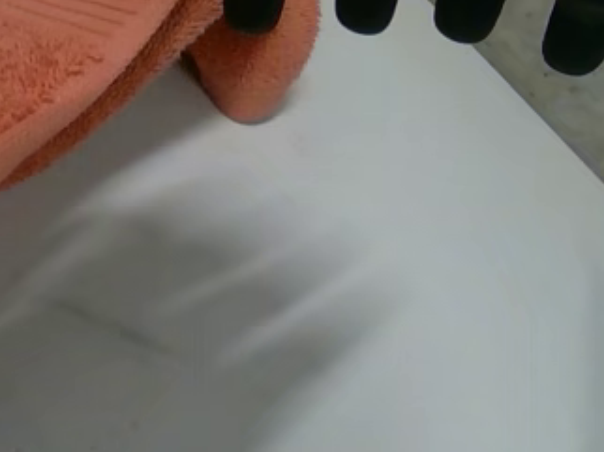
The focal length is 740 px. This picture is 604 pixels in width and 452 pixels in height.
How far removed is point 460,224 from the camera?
38.7 cm

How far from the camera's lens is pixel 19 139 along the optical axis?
6.46 inches

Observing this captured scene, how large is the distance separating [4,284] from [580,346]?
0.954ft

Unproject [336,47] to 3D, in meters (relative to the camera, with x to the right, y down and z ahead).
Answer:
(0.020, -0.104, 0.450)

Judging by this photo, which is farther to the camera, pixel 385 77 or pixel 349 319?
pixel 385 77

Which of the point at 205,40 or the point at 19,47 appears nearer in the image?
the point at 19,47

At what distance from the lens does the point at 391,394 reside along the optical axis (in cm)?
26.0

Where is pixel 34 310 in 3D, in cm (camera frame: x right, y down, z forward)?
(-7.2, 2.3, 19.3)

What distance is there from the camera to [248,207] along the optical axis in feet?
0.923

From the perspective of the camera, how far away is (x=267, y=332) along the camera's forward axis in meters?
0.242

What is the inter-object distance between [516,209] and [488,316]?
5.18 inches

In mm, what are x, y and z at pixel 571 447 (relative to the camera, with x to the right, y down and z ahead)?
(111, 92, 309)

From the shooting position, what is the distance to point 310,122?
14.16 inches

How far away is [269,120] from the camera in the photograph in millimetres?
336

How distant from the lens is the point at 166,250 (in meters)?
0.239

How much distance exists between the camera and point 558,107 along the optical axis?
2.062ft

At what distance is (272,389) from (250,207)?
3.18 inches

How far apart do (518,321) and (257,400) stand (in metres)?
0.175

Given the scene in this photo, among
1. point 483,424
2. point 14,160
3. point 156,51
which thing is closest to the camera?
point 14,160

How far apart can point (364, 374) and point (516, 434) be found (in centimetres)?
7.6

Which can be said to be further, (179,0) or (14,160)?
(179,0)

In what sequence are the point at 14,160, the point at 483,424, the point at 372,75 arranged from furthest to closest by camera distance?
the point at 372,75
the point at 483,424
the point at 14,160

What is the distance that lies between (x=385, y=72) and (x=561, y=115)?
0.226 metres
